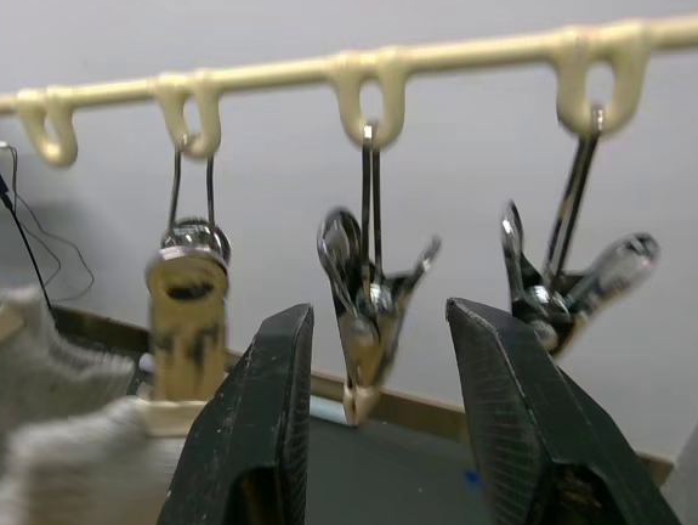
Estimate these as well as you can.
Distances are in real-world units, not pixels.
distance the spot at x=492, y=325 to the spot at x=618, y=442:
0.027 m
distance from the spot at x=237, y=393 to the spot at x=217, y=435:
0.008 m
the spot at x=310, y=314 camera distance:
0.101 m
range to the spot at x=237, y=393:
0.071 m
depth reading for the spot at x=492, y=325:
0.084 m
the spot at x=618, y=442 distance from viewpoint:
0.064 m
